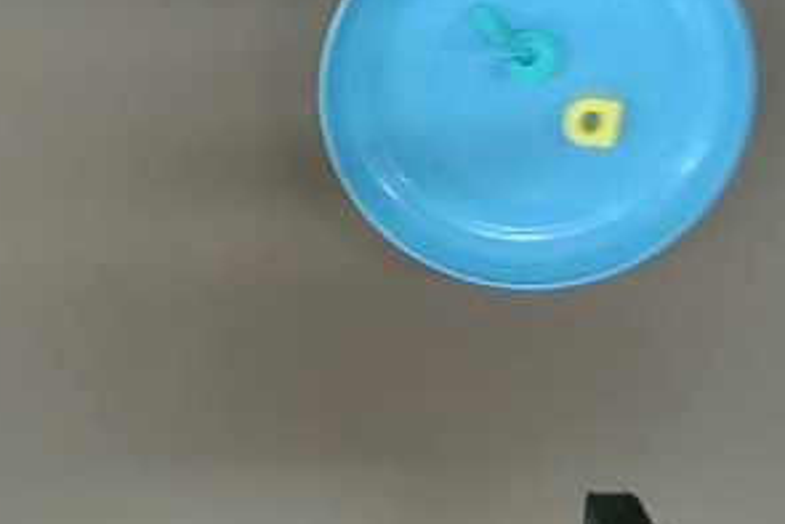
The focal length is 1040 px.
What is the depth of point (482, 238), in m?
0.512
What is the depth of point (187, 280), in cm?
54.6
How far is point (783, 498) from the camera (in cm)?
56.6
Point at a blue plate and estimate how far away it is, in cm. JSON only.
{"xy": [538, 75], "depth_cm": 48.5}
